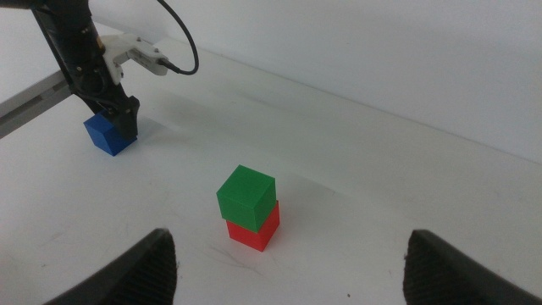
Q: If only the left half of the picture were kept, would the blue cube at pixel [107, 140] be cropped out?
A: No.
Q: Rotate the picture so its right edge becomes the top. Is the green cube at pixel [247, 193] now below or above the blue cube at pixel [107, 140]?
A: Above.
